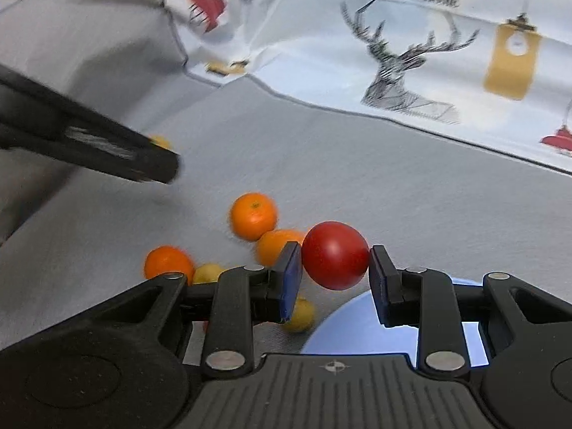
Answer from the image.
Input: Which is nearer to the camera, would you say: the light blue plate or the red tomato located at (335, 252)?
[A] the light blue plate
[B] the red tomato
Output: B
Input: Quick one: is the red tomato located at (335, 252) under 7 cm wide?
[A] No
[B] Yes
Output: B
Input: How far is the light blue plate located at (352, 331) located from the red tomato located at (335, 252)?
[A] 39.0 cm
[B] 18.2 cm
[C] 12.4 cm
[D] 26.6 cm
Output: C
